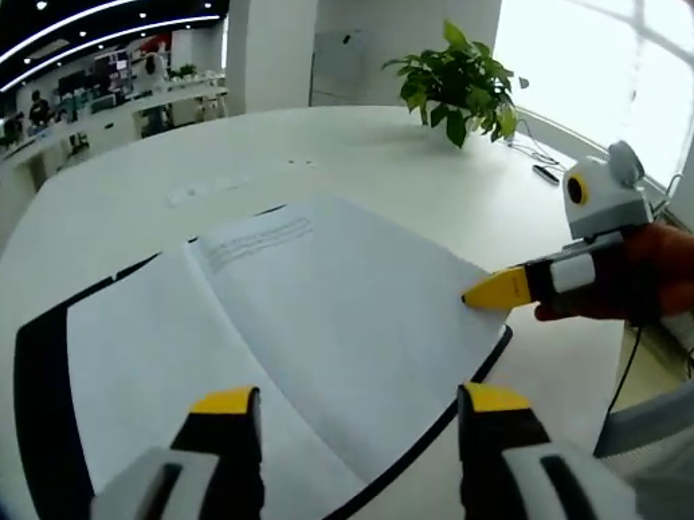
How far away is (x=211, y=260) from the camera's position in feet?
0.89

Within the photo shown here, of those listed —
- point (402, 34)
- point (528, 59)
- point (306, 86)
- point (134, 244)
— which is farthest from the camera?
point (306, 86)

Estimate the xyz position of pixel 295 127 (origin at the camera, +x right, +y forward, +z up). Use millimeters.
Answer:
(-149, 740, 378)

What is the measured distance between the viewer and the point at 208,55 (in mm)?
4824

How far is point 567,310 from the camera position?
6.66 inches

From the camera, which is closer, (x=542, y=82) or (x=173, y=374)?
(x=173, y=374)

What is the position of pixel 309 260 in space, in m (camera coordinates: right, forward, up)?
(-0.039, 0.288, -0.001)

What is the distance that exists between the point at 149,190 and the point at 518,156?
43.77 inches

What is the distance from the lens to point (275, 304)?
0.782 feet

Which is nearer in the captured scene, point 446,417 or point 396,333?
point 446,417

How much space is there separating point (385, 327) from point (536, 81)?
96.13 inches

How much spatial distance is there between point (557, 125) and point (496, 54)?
2.570 ft

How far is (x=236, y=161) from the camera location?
514mm

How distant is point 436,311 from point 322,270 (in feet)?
0.38

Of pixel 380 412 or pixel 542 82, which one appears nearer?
pixel 380 412

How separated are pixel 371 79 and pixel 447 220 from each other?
9.429 feet

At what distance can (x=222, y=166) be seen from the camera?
19.28 inches

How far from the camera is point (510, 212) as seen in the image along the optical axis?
45.3 centimetres

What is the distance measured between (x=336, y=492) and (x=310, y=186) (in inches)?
16.02

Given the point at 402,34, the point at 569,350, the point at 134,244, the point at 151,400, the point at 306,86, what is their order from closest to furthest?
the point at 151,400
the point at 569,350
the point at 134,244
the point at 402,34
the point at 306,86

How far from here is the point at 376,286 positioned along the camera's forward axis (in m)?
0.27

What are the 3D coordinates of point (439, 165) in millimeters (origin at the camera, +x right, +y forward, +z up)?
(208, 591, 215)

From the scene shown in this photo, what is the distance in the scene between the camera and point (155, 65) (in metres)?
2.63
